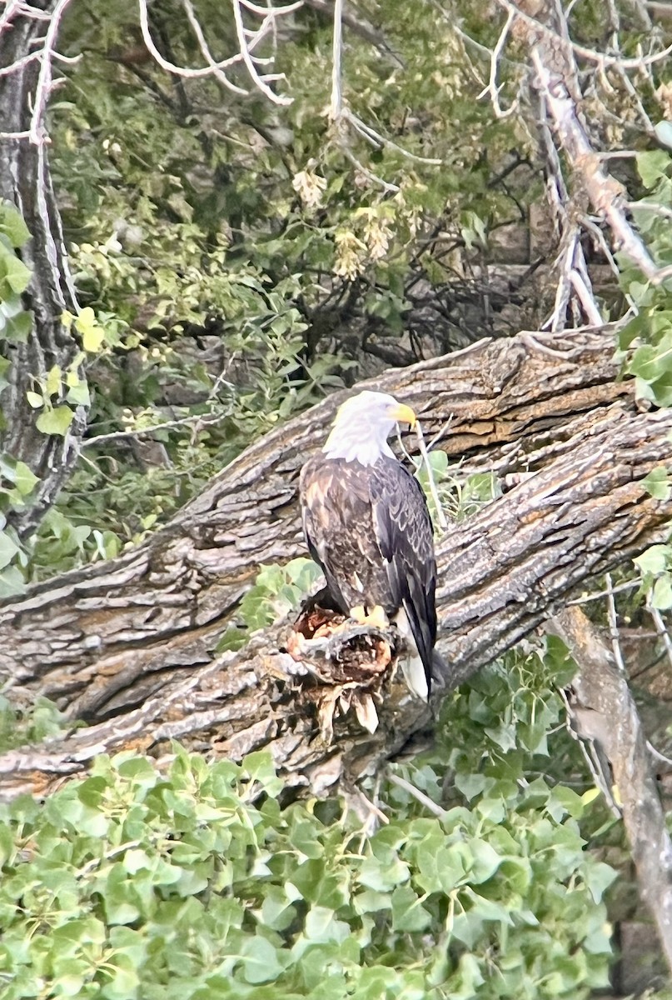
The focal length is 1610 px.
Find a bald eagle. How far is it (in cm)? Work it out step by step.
Position in the image: (375, 529)
Edge pixels: (345, 403), (420, 697)
Size in pixels = √((420 − 345)² + (697 − 403)²) = 303 px
Real size ≈ 71.7 cm
Depth = focal length × real size / size in pixels = 1610 × 71.7 / 303 = 381.0 cm
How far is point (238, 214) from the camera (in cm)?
541.5
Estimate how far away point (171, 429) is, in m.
5.367
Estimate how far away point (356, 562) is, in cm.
385.5
